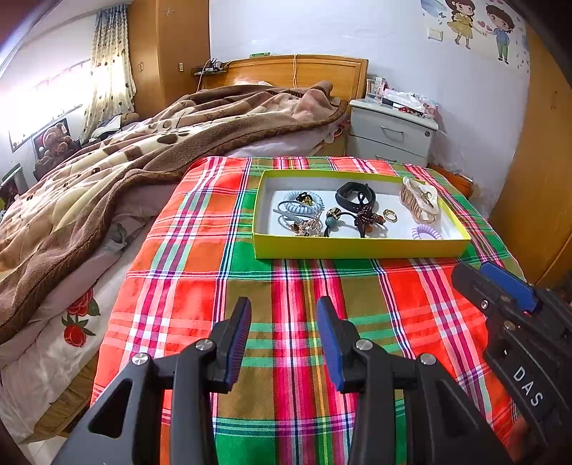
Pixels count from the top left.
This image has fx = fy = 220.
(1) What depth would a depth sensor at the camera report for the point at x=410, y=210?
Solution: About 28.8 centimeters from the camera.
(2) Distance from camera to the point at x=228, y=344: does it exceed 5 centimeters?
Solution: yes
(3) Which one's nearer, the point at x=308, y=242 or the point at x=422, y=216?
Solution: The point at x=308, y=242 is closest.
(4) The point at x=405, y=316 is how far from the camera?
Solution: That's 17.8 centimeters.
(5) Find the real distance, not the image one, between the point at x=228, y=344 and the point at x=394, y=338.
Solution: Around 15.3 centimeters, point to point.
